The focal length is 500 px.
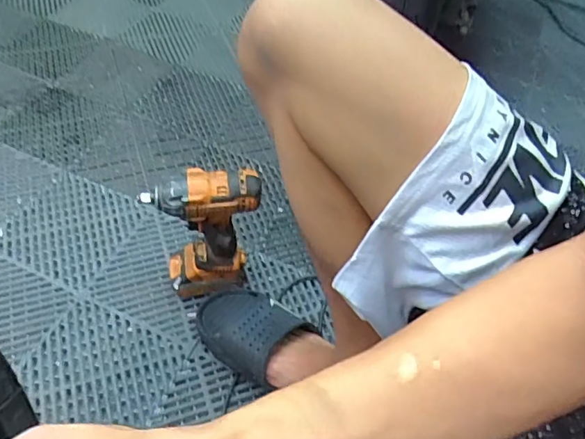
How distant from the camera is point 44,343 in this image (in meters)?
0.711

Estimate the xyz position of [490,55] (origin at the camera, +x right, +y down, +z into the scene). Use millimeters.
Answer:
(499, -416, 1248)

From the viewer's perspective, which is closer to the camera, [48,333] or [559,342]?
[559,342]

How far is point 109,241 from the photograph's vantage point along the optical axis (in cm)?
83.3

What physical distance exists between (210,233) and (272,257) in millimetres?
188

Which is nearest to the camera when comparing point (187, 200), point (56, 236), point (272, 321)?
point (187, 200)

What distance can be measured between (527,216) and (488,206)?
30 mm

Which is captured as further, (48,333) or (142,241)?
(142,241)

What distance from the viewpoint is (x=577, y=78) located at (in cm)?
128.1

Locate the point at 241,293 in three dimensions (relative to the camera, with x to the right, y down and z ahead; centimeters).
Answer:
(-7.6, 11.0, 74.5)

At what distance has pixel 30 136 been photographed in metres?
0.960

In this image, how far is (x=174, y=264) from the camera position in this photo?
2.513 feet

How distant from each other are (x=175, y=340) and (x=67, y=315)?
16.7 cm

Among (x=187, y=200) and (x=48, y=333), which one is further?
(x=48, y=333)

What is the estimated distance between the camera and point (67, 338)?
72.1 centimetres

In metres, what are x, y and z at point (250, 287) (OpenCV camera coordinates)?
(-0.069, 0.110, 0.807)

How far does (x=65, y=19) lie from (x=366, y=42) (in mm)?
1143

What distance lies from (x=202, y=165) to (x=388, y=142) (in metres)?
0.661

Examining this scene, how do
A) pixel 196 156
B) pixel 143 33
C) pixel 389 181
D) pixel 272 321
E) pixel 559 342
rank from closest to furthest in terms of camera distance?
pixel 559 342
pixel 389 181
pixel 272 321
pixel 196 156
pixel 143 33

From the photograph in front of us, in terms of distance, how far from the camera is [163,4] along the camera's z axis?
51.76 inches

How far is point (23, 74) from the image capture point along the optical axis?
3.585 ft

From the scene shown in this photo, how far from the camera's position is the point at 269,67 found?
0.372m

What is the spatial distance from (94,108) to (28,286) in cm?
43.5
